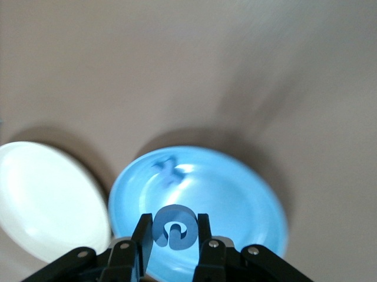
Which is the more faraway one, pixel 307,33 or the blue letter at 173,226?
Answer:
pixel 307,33
How far off is pixel 180,186 from whoever took this picture?
Answer:
around 10.1 inches
From this vantage point, how far off is pixel 266,205?
Answer:
around 9.4 inches
Find the depth of pixel 226,114.
Answer:
around 9.0 inches
Depth reading at pixel 351,203?
Answer:
around 9.0 inches
